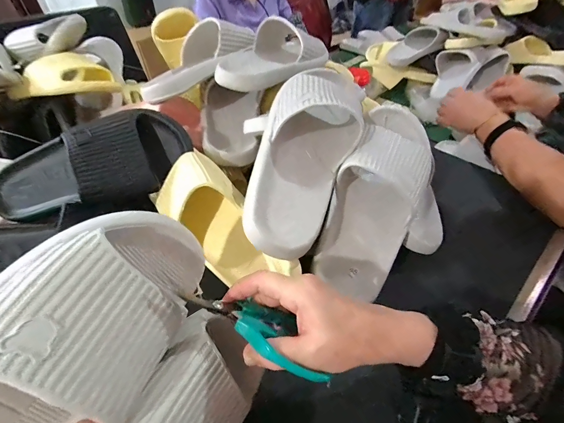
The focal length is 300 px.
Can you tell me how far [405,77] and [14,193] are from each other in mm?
1103

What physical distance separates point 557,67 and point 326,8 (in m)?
1.312

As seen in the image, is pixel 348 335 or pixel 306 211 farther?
pixel 306 211

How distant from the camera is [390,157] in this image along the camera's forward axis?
372 mm

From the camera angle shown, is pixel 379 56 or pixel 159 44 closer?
pixel 159 44

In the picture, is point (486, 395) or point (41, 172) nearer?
point (486, 395)

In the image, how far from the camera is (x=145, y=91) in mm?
474

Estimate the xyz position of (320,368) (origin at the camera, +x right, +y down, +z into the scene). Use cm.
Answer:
(2.7, 11.4, 21.8)

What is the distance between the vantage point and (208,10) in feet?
3.655

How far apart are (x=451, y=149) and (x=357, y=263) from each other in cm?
55.9

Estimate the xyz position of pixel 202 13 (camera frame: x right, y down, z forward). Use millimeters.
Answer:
(-297, -736, 1126)

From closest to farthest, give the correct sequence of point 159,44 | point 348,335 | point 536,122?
point 348,335 → point 159,44 → point 536,122

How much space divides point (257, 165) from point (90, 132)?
0.696ft

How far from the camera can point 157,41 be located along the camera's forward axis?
667 mm

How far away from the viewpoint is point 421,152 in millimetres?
399

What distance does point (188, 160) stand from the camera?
381 millimetres

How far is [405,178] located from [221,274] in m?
0.252

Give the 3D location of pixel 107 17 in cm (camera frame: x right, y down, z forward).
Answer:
(-63.1, -70.1, 109.4)

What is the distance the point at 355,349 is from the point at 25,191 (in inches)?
18.73

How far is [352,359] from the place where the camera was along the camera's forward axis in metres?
0.225

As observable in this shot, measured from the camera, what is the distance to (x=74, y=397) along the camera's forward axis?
170 mm

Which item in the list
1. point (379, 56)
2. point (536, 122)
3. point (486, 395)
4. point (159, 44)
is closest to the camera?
point (486, 395)

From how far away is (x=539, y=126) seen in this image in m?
0.780
